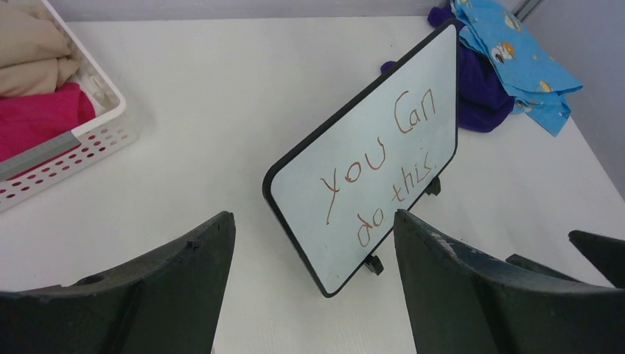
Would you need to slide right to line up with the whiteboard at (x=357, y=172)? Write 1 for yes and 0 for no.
1
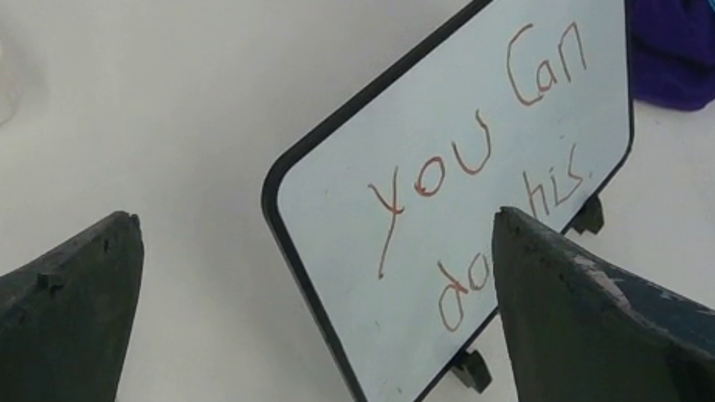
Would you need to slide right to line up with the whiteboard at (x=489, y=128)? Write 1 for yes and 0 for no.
1
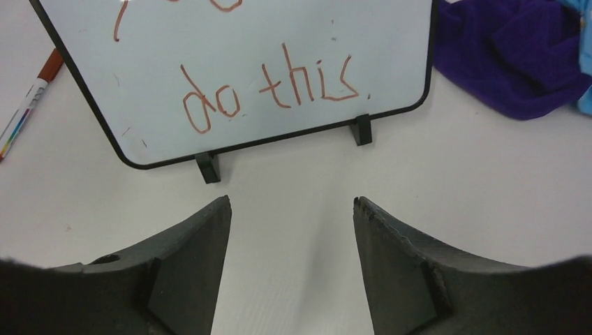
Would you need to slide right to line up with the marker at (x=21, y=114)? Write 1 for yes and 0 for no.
0
